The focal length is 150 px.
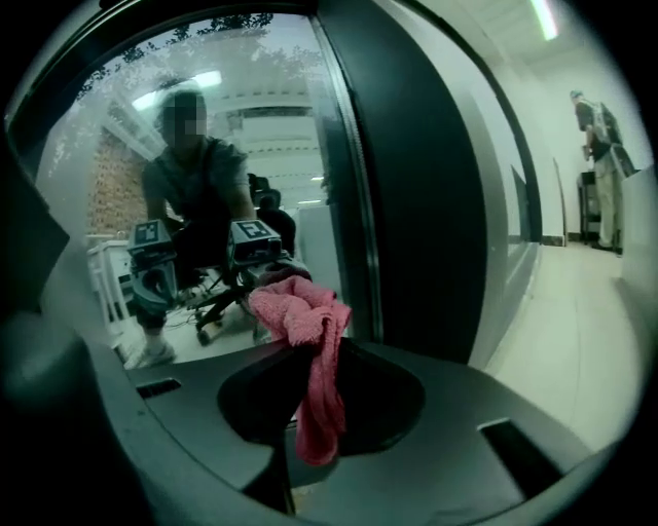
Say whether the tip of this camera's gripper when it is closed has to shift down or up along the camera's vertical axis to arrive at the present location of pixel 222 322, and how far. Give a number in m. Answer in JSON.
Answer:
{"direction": "down", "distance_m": 0.303}

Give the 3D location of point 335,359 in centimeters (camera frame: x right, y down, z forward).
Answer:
(0.6, 6.3, 9.0)

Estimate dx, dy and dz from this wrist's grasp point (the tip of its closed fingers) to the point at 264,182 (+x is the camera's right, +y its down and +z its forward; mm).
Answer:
(-612, -849, 1296)

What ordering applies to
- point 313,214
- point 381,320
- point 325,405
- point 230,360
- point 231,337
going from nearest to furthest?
point 230,360
point 325,405
point 381,320
point 231,337
point 313,214

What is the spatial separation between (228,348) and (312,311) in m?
0.691

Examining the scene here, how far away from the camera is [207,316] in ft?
2.084

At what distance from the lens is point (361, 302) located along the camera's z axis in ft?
0.664

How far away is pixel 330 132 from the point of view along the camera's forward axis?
177 millimetres

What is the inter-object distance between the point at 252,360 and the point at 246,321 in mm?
865

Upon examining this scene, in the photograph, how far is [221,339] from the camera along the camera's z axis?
61.0 centimetres

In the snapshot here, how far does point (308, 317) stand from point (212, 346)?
2.518 feet

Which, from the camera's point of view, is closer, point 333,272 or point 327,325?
point 327,325

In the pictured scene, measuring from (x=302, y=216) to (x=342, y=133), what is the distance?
69.0 centimetres

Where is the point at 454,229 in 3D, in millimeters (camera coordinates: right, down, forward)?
(93, -23, 92)

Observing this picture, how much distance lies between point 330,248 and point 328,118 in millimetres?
724

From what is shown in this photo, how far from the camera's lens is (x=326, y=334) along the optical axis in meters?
0.089

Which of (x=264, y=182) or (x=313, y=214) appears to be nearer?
(x=313, y=214)

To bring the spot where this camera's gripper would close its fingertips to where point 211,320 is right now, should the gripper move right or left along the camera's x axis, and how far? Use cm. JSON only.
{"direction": "left", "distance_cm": 57.3}

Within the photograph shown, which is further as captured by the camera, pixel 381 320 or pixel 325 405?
pixel 381 320

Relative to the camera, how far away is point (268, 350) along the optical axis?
0.245 feet

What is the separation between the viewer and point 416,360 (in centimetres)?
6.0

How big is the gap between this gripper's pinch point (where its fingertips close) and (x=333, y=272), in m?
0.794

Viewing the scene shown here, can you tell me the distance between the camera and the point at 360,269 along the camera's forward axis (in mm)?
192

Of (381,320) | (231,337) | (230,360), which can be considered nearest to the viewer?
(230,360)

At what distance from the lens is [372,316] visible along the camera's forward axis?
0.188 m

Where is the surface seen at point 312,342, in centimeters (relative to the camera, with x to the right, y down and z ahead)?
(-0.9, 4.8, 8.6)

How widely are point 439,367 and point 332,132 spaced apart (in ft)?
0.839
